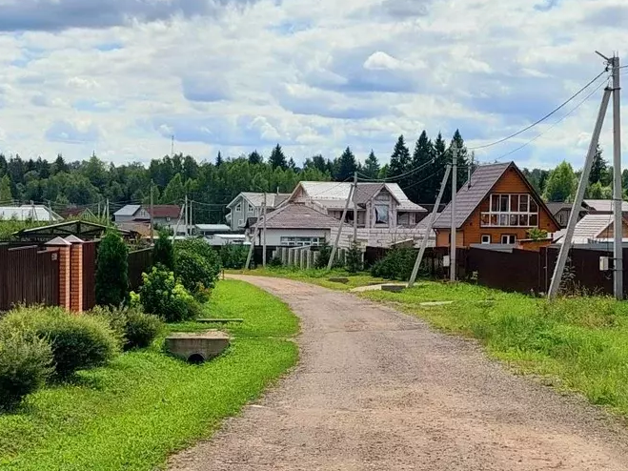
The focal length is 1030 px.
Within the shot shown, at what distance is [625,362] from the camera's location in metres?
14.5

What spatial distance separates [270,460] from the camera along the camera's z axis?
9052mm

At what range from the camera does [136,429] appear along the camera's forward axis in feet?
33.4

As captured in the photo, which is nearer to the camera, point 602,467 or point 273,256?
point 602,467

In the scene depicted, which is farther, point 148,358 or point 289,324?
point 289,324

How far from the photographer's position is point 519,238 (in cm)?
5728

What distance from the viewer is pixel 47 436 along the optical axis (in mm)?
9962

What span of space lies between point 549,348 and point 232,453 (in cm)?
914

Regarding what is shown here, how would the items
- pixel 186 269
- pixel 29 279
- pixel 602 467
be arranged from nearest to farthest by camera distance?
1. pixel 602 467
2. pixel 29 279
3. pixel 186 269

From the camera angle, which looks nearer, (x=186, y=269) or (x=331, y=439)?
(x=331, y=439)

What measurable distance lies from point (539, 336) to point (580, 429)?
7734 millimetres

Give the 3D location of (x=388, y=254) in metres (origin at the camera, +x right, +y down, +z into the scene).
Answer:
(3.64, 0.92, 50.58)

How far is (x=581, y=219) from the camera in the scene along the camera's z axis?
59.1 metres

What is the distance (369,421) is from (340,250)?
48.5m

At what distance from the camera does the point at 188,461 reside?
8966 millimetres

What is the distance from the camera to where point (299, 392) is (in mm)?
13522

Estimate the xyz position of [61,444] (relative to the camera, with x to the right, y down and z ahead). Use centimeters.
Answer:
(-235, 194, 951)

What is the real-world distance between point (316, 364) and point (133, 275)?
31.9ft

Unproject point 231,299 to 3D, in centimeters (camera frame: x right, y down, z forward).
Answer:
(-268, 208, 3328)

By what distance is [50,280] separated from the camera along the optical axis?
18.1 metres

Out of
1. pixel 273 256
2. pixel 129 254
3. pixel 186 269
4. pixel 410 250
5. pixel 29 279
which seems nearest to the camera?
pixel 29 279

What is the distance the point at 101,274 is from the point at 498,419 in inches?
467

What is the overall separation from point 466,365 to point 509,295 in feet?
58.1
